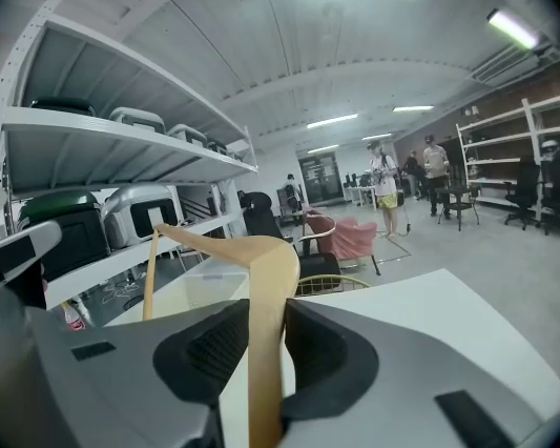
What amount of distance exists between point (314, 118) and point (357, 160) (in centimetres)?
194.7

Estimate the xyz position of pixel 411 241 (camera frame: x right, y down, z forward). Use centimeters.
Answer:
(201.6, 27.0, 205.2)

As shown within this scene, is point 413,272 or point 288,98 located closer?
point 413,272

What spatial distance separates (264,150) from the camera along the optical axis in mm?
4696

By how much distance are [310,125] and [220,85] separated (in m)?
2.115

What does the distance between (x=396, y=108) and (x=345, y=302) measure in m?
4.603

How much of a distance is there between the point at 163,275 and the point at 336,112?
5.335 m

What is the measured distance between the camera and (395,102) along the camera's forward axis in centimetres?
300.6

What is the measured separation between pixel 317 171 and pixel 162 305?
504.4 centimetres

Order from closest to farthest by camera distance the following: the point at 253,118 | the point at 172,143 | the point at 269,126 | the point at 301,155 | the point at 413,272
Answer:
1. the point at 172,143
2. the point at 413,272
3. the point at 253,118
4. the point at 269,126
5. the point at 301,155

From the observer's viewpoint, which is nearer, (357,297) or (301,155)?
(357,297)

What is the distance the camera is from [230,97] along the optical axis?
2110 millimetres

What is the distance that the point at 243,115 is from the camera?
109.97 inches

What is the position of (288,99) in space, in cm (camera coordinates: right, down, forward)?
(18.8, -239.7, 258.0)

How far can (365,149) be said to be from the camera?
14.573 feet

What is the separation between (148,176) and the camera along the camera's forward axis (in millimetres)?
879

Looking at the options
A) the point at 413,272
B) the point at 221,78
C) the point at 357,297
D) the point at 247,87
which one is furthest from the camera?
the point at 247,87

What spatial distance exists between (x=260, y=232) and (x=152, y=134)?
86.7 centimetres

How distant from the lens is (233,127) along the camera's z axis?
136.4cm

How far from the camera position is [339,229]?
59.45 inches

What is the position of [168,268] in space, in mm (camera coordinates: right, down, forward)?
(-2220, 908, 2695)

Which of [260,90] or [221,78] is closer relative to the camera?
[221,78]

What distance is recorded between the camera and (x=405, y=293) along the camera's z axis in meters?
0.325
